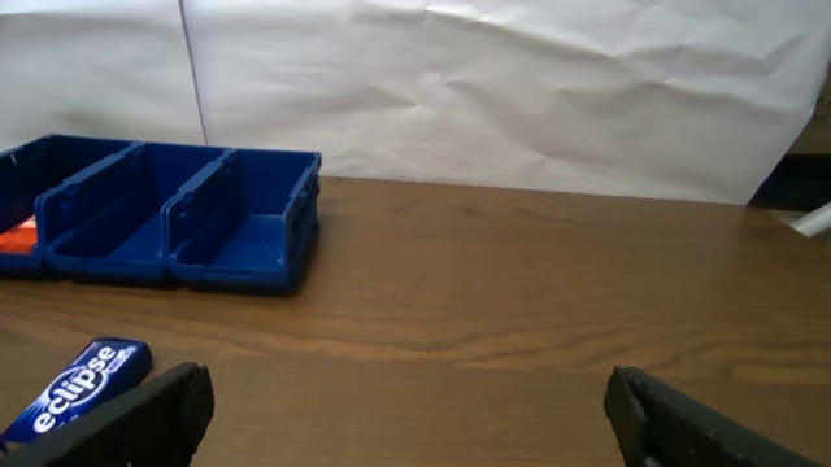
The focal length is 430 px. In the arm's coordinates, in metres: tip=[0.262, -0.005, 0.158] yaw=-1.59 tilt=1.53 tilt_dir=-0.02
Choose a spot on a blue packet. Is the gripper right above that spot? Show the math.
Blue packet: at (78, 382)
Where the gripper would land: below the picture
Offset right in the picture ≈ -0.184 m
Offset up in the picture ≈ 0.090 m
Picture right, in the arm's axes = (cos(yaw), sin(yaw)) = (cos(-1.59), sin(-1.59)) = (-0.019, -1.000)
Picture up, in the arm's axes = (-sin(yaw), cos(yaw)) = (1.000, -0.019)
Move = offset right · picture right + offset up · picture up = -0.184 · (-0.019, -1.000) + 0.090 · (1.000, -0.019) = (0.093, 0.182) m
Goal = tip + move = (0.262, -0.005) + (0.093, 0.182) = (0.355, 0.177) m
Length of the move = √(0.093² + 0.182²) = 0.204 m
Lined up (within 0.02 m)? 0.204 ≥ 0.02, so no
